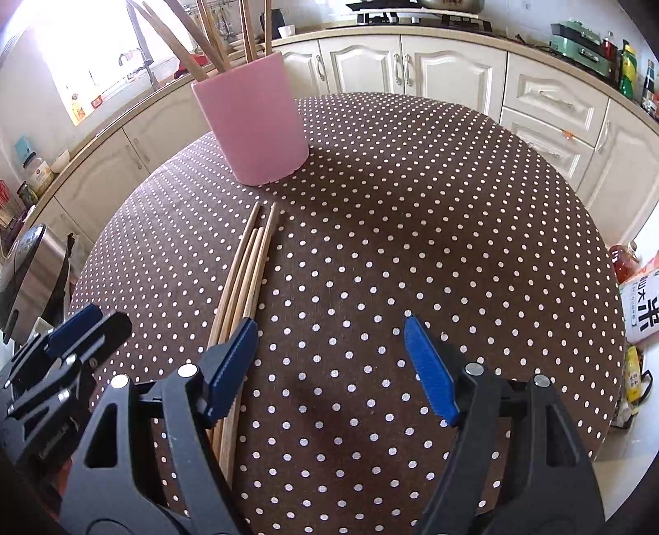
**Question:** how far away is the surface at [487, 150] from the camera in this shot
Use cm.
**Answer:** 20.2 cm

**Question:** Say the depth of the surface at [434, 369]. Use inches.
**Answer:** 3.1 in

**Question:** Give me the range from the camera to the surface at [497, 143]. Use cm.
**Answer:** 20.7 cm

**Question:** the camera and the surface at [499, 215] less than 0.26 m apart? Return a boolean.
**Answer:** true

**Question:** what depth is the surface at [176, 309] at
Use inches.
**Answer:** 6.1 in

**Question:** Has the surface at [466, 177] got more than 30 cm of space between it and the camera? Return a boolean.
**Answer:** false

